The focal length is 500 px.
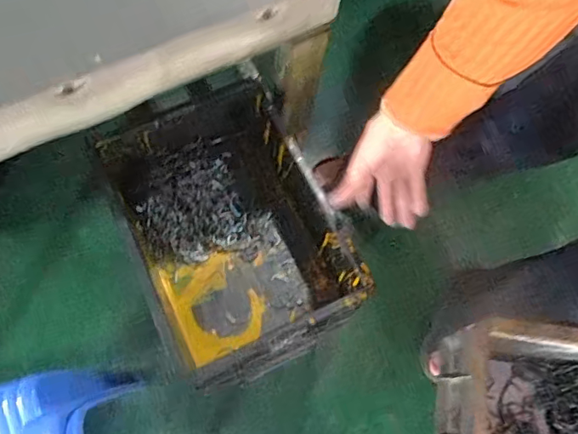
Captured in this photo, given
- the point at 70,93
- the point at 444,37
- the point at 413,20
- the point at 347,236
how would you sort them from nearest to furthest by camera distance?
1. the point at 444,37
2. the point at 70,93
3. the point at 347,236
4. the point at 413,20

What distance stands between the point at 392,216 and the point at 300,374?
0.543 metres

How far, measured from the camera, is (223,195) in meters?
0.723

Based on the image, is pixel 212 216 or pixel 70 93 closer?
pixel 70 93

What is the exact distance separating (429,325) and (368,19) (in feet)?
2.630

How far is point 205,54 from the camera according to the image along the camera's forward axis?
1.677ft

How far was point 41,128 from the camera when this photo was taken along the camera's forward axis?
1.584ft

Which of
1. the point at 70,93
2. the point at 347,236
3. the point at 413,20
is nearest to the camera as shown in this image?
the point at 70,93

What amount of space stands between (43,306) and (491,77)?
909mm

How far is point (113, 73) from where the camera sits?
0.471m

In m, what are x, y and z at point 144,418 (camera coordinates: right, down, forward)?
(-0.283, 0.392, 0.967)

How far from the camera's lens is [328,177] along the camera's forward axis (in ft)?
3.701

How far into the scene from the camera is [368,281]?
59.3cm

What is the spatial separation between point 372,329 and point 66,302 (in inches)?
24.74

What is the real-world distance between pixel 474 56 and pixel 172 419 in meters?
0.853

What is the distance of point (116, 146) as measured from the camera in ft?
2.171

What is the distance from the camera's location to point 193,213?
2.325 ft

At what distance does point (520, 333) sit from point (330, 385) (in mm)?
677

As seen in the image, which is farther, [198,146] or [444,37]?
[198,146]

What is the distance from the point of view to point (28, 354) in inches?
37.71

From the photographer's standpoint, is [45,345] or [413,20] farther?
[413,20]

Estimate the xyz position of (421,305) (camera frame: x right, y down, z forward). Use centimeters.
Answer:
(27.4, 18.3, 105.3)

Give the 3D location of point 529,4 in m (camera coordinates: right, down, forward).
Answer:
(0.168, -0.148, 0.358)
